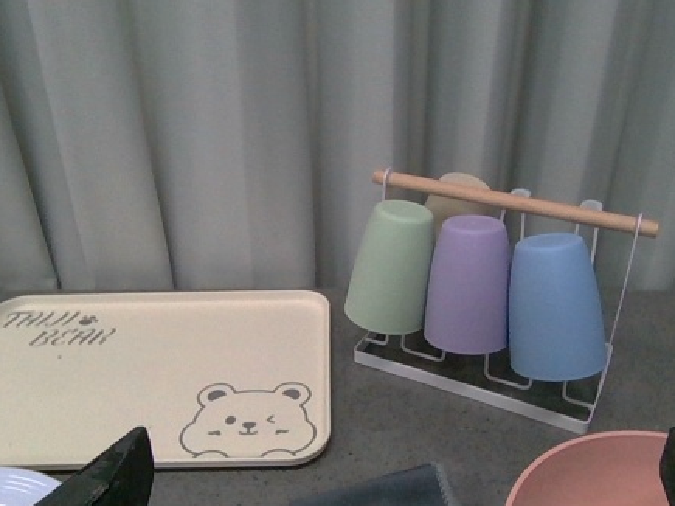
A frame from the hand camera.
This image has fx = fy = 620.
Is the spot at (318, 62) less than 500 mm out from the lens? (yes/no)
No
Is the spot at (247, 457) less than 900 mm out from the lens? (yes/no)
Yes
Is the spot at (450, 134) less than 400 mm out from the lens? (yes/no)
No
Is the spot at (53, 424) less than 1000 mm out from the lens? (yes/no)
Yes
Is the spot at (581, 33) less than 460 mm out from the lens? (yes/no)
No
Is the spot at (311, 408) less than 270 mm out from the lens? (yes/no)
No
